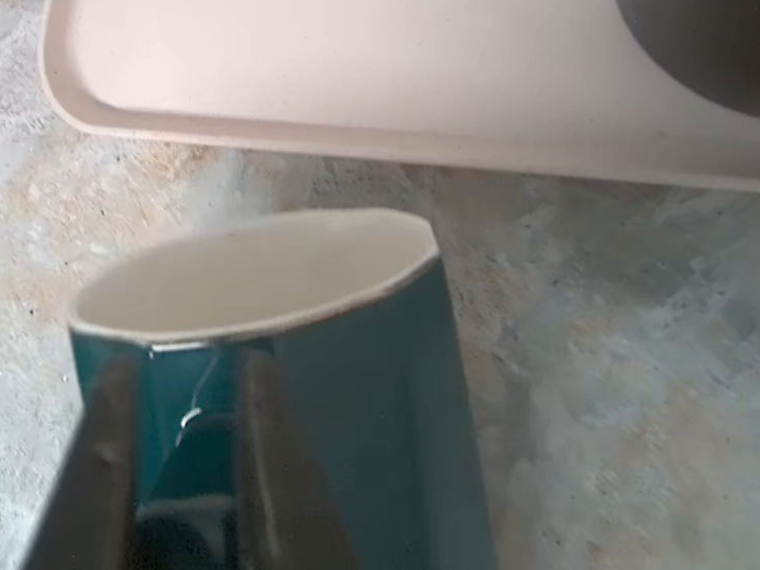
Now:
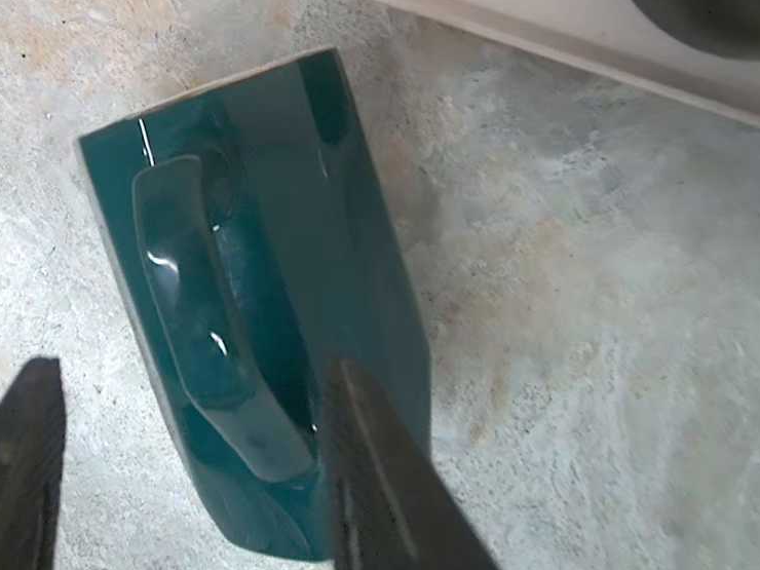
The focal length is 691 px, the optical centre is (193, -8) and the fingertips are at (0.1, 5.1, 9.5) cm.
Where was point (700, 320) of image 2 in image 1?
out of view
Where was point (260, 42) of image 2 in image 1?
[272, 236]
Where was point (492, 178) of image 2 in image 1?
[586, 349]
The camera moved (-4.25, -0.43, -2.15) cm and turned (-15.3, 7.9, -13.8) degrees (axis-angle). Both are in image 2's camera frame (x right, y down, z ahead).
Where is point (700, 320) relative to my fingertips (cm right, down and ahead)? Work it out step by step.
Same point in image 1: out of view, so can't triangulate
Estimated depth ≈ 21.2 cm
Right of the camera ≈ 15.7 cm
Down from the camera ≈ 9.4 cm
From the fingertips = (right, down, depth) − fingertips = (15.7, 9.4, 21.2) − (0.1, 5.1, 9.5) = (15.6, 4.3, 11.7) cm
Is that point where the fingertips would close? no
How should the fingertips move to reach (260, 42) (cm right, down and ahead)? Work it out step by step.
Same point in image 1: (272, 236)
Lens distortion: small
Without the rotation = (272, 236) rotated by (15.3, -7.9, 13.8) degrees = (139, 43)
Shift in x = 139 − 260 = -121 px
Pixels from centre = 139 − 193 = -54 px
Depth = (focal length × move right − pixels from centre × move ahead) / shift = (691 × (-4.25) − (-54) × (-2.15)) / (-121) = (-2936.75 − 116.1) / (-121) = -3052.85 / (-121) = 25.2 cm
Right of the camera = (x − centre x) × depth / focal length = (260 − 193) × 25.2 / 691 = 2.4 cm
Down from the camera = (y − centre y) × depth / focal length = (42 − (-8)) × 25.2 / 691 = 1.8 cm
From the fingertips = (right, down, depth) − fingertips = (2.4, 1.8, 25.2) − (0.1, 5.1, 9.5) = (2.3, -3.3, 15.7) cm
Is that point where the fingertips would close? no
